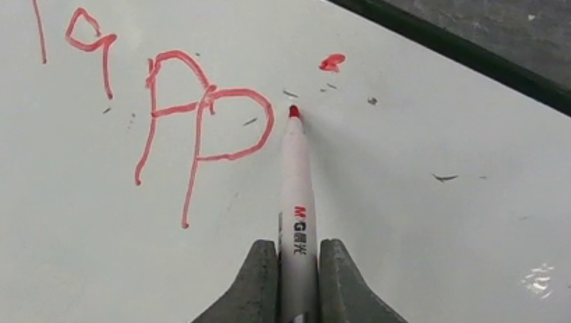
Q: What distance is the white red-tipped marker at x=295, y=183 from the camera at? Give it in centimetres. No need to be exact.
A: It's roughly 16 centimetres from the lens.
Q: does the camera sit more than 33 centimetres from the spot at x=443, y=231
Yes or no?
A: no
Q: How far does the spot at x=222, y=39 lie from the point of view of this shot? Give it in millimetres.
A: 190 millimetres.
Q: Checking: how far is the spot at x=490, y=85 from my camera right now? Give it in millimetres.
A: I'd say 164 millimetres.
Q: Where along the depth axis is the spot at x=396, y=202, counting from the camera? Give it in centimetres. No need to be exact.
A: Estimated at 19 centimetres.
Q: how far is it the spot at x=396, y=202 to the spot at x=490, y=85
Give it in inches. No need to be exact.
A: approx 2 inches
